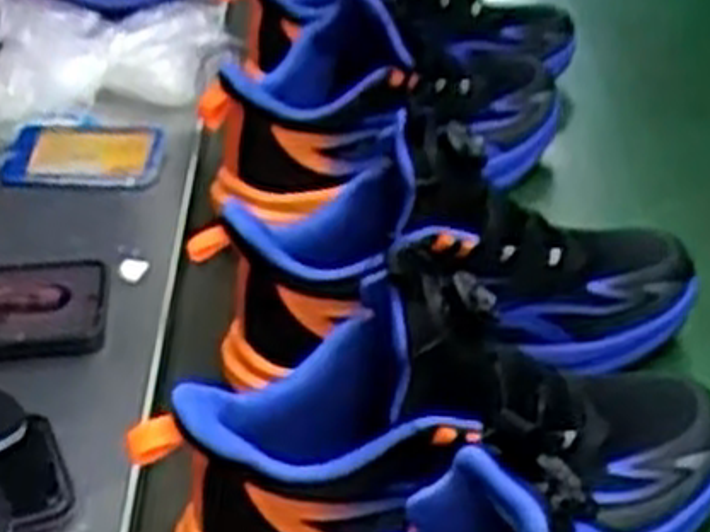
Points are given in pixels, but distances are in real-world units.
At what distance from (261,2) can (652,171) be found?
0.320 metres

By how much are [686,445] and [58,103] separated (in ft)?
1.922

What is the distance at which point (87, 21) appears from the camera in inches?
42.53

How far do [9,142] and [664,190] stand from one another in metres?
0.492

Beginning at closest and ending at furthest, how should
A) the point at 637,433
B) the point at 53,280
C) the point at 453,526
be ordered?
1. the point at 453,526
2. the point at 637,433
3. the point at 53,280

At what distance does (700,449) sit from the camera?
24.67 inches

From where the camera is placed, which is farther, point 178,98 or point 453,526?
point 178,98

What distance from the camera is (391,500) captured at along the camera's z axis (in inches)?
21.59

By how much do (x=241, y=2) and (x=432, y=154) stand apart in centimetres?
38.0

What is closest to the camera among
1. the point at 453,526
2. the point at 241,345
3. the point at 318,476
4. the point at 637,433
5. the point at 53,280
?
the point at 453,526

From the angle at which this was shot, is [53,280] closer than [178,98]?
Yes

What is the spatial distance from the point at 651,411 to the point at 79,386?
308 mm

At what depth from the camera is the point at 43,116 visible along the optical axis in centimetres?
97.3

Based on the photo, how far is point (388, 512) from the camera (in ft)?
1.801

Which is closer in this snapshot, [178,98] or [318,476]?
[318,476]

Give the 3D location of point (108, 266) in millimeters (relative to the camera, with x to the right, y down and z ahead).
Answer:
(-156, 1, 809)

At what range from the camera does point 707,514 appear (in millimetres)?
632

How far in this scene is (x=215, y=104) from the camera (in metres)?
0.815

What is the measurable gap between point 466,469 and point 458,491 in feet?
0.075

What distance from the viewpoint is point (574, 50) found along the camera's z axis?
3.676 feet

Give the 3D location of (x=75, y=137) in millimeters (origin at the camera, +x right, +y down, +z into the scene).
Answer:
(-207, -95, 947)

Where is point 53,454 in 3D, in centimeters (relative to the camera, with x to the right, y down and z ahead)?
(-15.3, 9.6, 64.9)

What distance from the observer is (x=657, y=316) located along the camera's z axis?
2.425 feet
